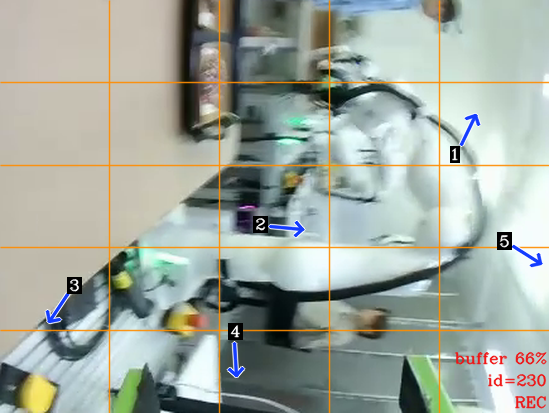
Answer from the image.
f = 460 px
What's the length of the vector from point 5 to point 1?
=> 2.00 metres
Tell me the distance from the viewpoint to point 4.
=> 4.24 metres
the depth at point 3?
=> 0.69 metres
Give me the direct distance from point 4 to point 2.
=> 2.12 metres
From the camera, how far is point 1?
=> 4.48 metres
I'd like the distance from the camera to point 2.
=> 2.85 metres
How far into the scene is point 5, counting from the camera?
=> 3.06 metres
